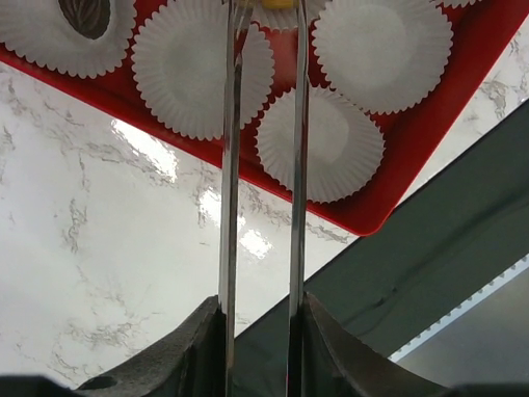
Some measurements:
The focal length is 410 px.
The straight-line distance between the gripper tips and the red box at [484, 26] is 0.200 m.
